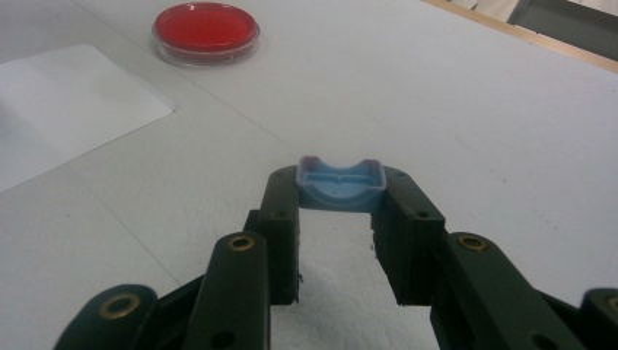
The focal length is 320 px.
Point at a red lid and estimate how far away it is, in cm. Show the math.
Pixel: (204, 26)
Opposite edges: (155, 27), (257, 27)
Span in the image = 257 - 155 = 102 px
Real span ≈ 7.5 cm
Depth = focal length · real span / span in the image = 320 · 7.5 / 102 = 23.5 cm
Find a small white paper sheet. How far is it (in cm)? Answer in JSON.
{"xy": [76, 104], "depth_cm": 18.8}
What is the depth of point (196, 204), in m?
0.153
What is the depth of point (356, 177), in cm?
8.3
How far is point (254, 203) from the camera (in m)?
0.157
